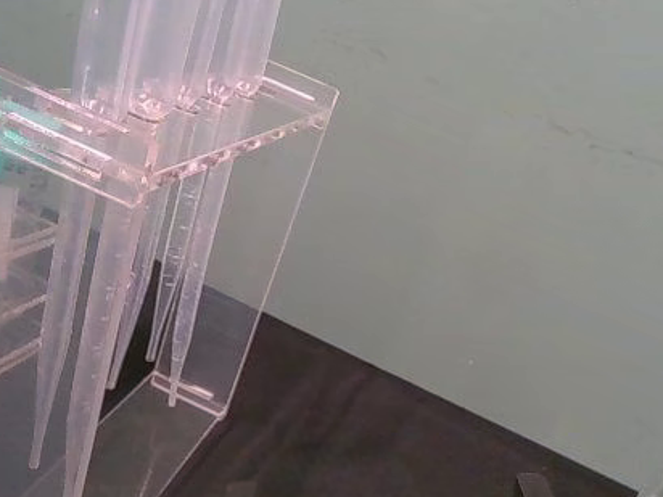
Question: How far is the spot at pixel column 121, row 375 located from the spot at pixel column 317, row 340?
(1) 5 cm
(2) 10 cm
(3) 14 cm
(4) 7 cm
Answer: (3)

Question: The spot at pixel column 32, row 356 from the spot at pixel column 124, row 12, distance?
(1) 19 cm
(2) 10 cm
Answer: (2)

Question: How far away does the spot at pixel column 32, row 356 sit from the point where this was shot?
(1) 38 cm
(2) 4 cm
(3) 8 cm
(4) 18 cm
Answer: (4)

Question: How far would I have to move to get from the spot at pixel column 57, row 455 to the spot at pixel column 475, row 2 in a straight line?
(1) 63 cm
(2) 193 cm
(3) 110 cm
Answer: (1)

Question: which is deeper the spot at pixel column 317, row 340 or the spot at pixel column 121, row 375
(1) the spot at pixel column 121, row 375
(2) the spot at pixel column 317, row 340
Answer: (2)

Question: the depth at the spot at pixel column 407, row 494?
(1) 34 cm
(2) 61 cm
Answer: (1)

Question: What's the range from the camera to the spot at pixel column 124, row 12?
(1) 14 cm
(2) 8 cm
Answer: (1)

Question: Depth of the spot at pixel column 475, row 2 from the viewer?
(1) 374 cm
(2) 211 cm
(3) 119 cm
(4) 67 cm
Answer: (4)

